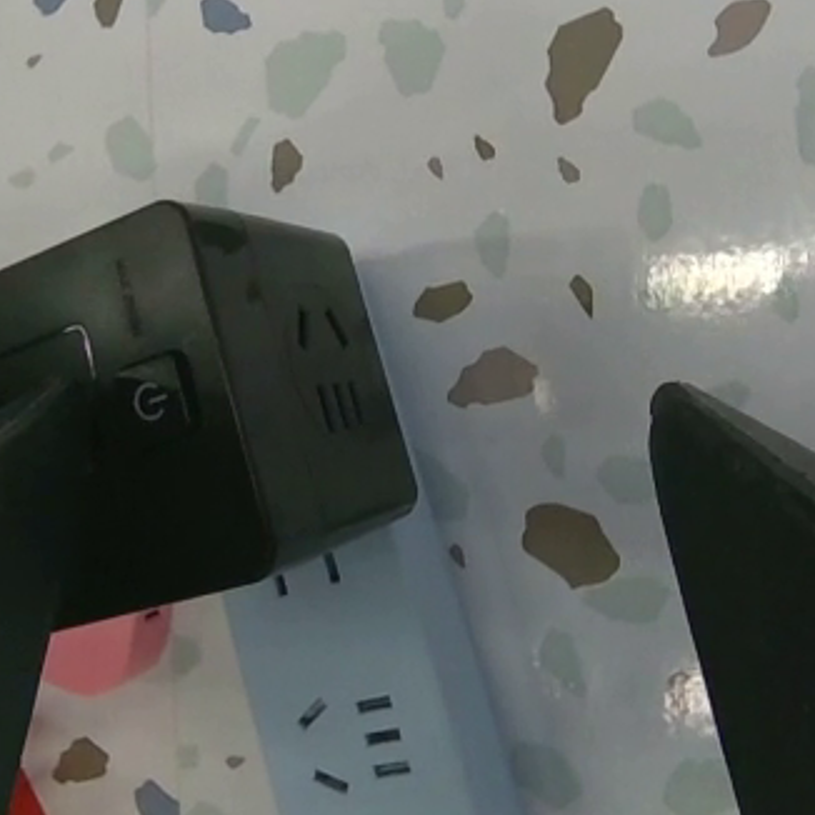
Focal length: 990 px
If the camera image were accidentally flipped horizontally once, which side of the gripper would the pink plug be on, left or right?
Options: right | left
right
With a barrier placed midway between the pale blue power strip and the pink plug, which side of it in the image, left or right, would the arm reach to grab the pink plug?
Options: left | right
left
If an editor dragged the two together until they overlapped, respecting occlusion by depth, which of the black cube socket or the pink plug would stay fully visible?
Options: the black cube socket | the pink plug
the black cube socket
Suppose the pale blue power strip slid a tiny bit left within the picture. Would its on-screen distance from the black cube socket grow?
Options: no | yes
no
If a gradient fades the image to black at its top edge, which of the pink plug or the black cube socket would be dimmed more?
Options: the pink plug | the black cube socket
the black cube socket
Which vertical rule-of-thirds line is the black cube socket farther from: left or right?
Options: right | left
right
